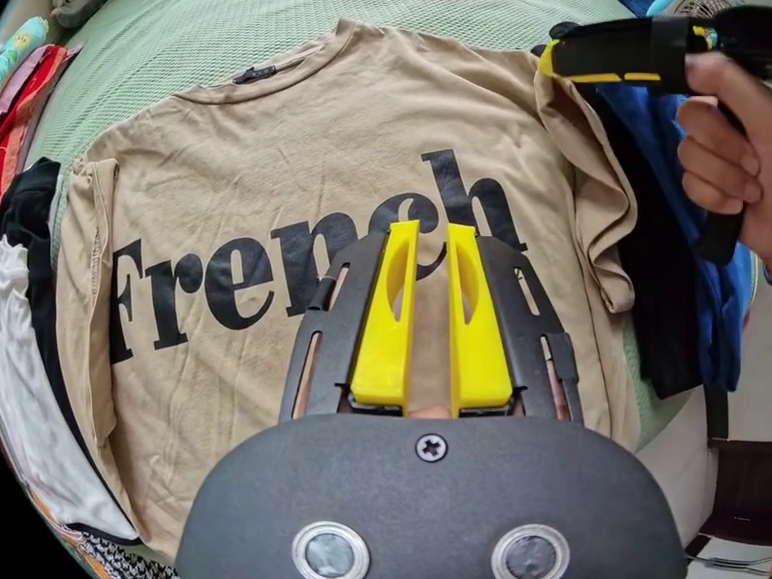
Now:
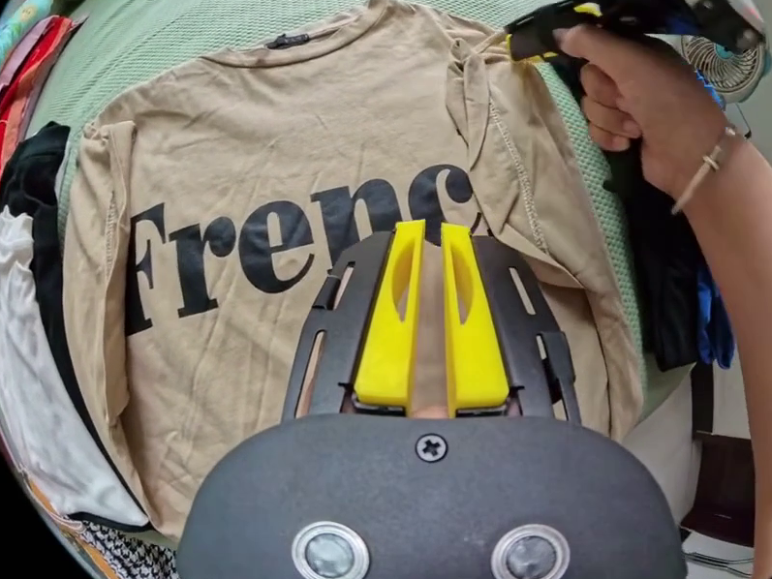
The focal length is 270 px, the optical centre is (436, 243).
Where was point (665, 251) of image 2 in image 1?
[660, 271]
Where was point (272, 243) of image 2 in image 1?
[235, 280]
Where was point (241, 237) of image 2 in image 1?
[207, 274]
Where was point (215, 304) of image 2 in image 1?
[185, 338]
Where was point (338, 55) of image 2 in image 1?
[303, 86]
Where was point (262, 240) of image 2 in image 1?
[226, 278]
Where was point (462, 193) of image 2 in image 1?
[427, 222]
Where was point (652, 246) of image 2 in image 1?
[645, 267]
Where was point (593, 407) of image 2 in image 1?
hidden
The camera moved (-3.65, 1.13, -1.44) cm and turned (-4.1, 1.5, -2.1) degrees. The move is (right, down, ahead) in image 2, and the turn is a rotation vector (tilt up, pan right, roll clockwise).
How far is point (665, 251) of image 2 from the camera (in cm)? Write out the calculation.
Same point in image 1: (660, 271)
Lens distortion: too large to triangulate
Depth by eye ~ 23.0 cm
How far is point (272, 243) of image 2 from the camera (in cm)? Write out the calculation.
Same point in image 1: (235, 280)
Lens distortion: too large to triangulate
Depth by eye ~ 19.3 cm
